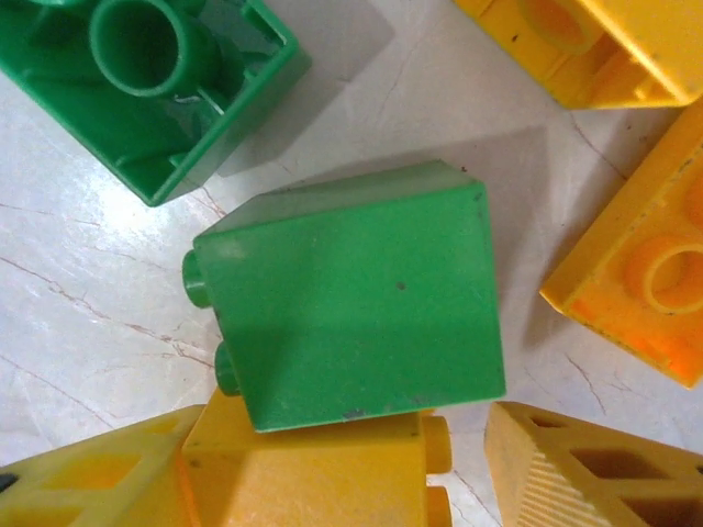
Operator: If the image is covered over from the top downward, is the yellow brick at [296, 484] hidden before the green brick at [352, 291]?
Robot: No
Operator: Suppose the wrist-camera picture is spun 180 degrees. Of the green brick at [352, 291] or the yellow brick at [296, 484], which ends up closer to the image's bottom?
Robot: The green brick
